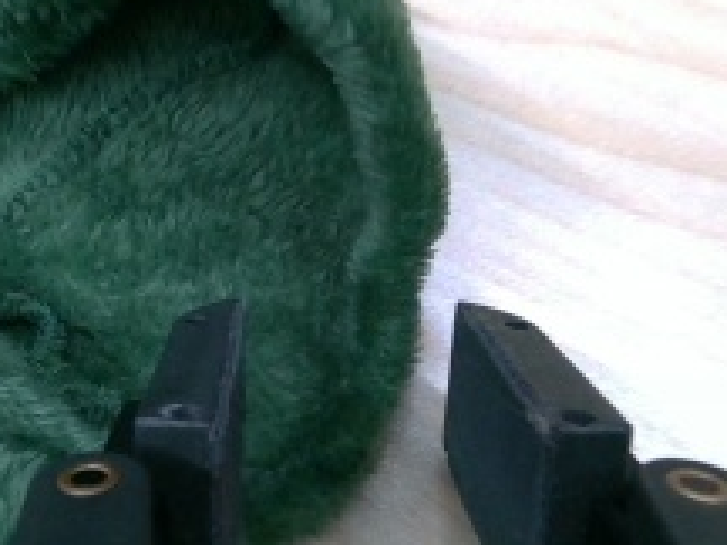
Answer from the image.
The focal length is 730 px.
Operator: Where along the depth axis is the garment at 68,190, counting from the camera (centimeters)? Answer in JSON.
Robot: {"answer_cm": 12.3}
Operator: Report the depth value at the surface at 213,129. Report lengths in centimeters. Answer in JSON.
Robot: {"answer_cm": 12.3}
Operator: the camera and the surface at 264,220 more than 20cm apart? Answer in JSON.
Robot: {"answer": false}
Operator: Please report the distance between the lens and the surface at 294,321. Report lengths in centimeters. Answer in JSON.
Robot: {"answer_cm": 11.0}
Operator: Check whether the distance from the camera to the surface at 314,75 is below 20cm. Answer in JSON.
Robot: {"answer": true}
